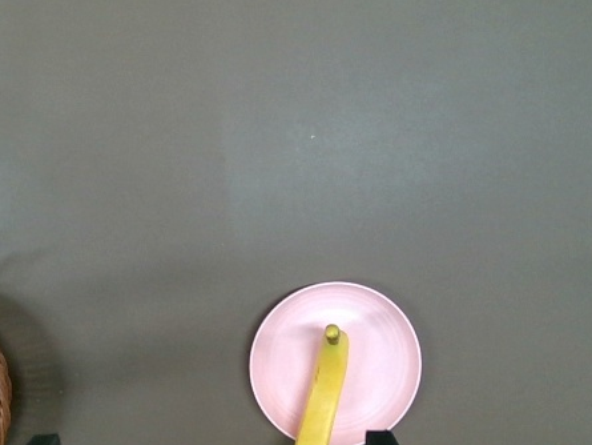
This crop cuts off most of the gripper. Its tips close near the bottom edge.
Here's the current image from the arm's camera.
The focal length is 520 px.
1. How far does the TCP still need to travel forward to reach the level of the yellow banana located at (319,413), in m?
0.386 m.
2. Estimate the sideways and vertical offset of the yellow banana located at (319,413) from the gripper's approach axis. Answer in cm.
Right 9.4 cm / down 16.3 cm.
